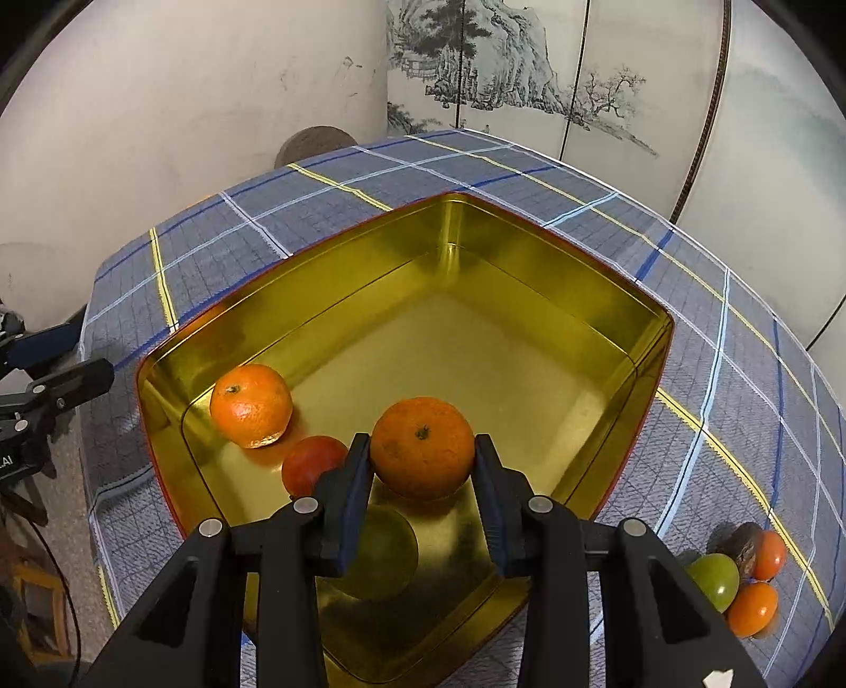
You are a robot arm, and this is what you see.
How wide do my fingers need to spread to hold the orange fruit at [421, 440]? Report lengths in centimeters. 3.5 cm
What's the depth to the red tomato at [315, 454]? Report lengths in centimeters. 11.8 cm
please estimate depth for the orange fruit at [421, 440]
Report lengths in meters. 0.101 m
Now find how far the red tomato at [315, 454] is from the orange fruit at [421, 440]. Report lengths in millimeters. 46 mm
